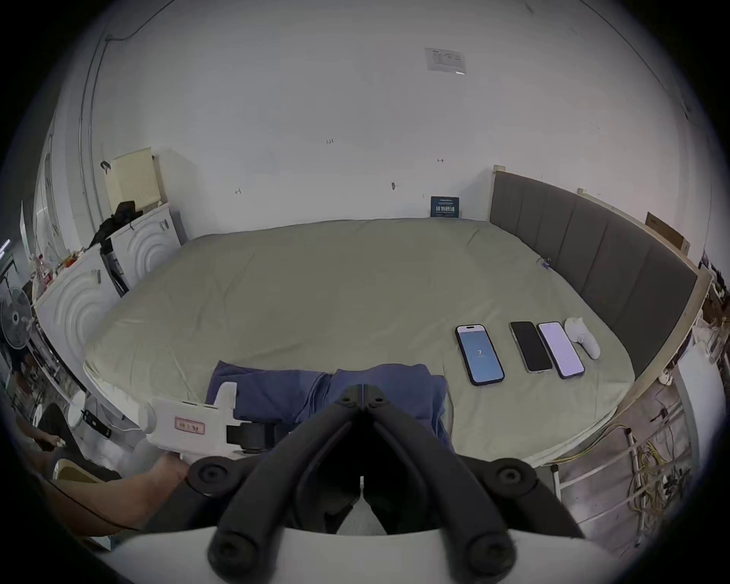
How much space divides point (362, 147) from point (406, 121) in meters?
0.28

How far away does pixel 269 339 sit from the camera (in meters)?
0.46

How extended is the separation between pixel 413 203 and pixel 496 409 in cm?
114.9

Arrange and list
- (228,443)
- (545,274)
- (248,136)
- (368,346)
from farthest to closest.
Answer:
(248,136)
(545,274)
(368,346)
(228,443)

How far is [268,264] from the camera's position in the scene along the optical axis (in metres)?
0.77

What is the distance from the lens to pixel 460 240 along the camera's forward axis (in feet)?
2.77

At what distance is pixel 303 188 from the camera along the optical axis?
1.15m

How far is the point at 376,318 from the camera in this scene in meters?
0.50

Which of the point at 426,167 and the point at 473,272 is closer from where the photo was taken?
the point at 473,272

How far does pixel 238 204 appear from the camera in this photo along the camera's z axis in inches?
47.12

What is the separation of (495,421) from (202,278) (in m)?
1.02

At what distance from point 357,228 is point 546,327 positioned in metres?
0.89

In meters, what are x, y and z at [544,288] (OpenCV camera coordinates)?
(0.555, -0.012, 0.520)

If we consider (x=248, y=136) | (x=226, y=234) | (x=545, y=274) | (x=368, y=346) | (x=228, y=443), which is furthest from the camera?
(x=226, y=234)

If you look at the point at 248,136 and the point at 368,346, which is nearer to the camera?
the point at 368,346

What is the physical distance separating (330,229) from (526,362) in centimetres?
97.8

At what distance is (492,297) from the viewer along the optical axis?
20.74 inches

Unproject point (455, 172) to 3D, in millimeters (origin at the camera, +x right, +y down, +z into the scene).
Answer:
(524, -692, 1057)

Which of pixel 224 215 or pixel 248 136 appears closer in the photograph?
pixel 248 136

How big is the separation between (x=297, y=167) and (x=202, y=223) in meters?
0.87

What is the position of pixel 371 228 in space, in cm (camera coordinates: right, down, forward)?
(3.2, -31.3, 102.4)

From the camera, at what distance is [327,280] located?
0.65 metres

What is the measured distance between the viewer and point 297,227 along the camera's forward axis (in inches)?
44.98
